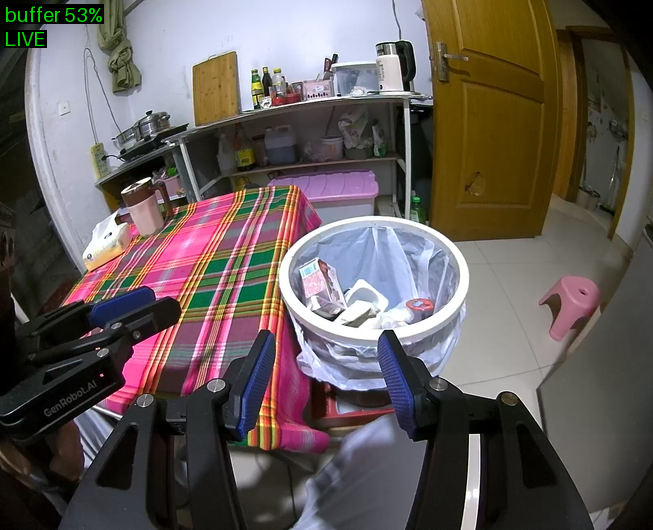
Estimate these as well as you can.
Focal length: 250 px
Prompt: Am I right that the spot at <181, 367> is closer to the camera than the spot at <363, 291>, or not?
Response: yep

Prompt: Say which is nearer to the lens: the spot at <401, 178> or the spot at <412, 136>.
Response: the spot at <412, 136>

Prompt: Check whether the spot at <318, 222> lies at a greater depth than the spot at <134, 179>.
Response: nope

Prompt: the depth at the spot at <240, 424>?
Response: 6.5 cm

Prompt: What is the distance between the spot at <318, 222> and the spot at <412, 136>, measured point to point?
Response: 86.9 cm

